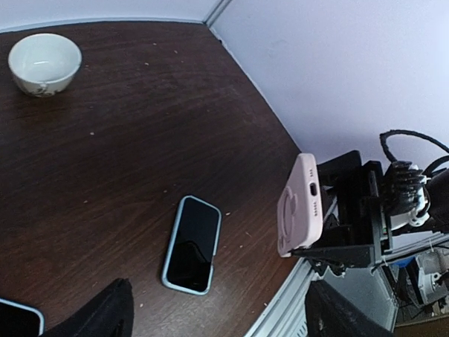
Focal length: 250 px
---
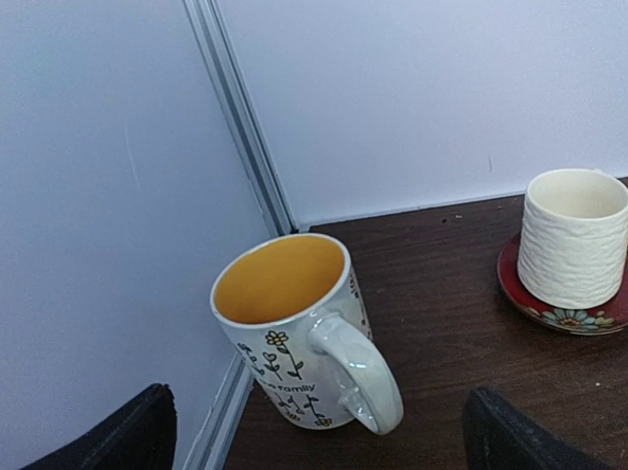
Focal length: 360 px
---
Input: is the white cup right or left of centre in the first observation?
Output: left
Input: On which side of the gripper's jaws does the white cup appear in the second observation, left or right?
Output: right
